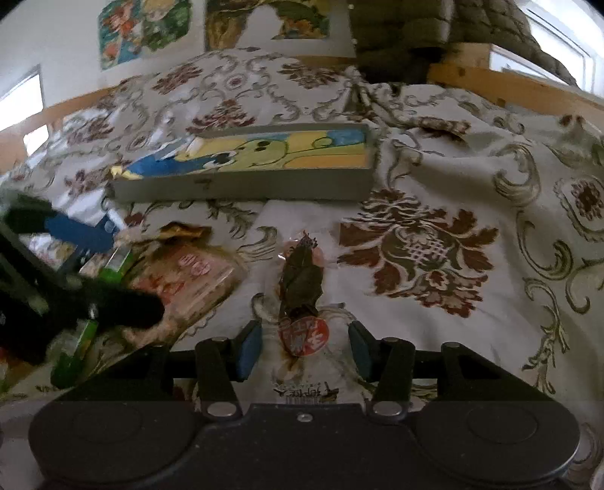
Between the point at (272, 54) and the point at (212, 296), the greater distance from the camera belongs to the point at (272, 54).
The picture puts the point at (502, 176) at a depth of 21.1 cm.
Judging by eye, the point at (307, 97) is 62.5 cm from the camera.
Measured from the camera, the closer of the point at (314, 394) and the point at (310, 69) is the point at (314, 394).
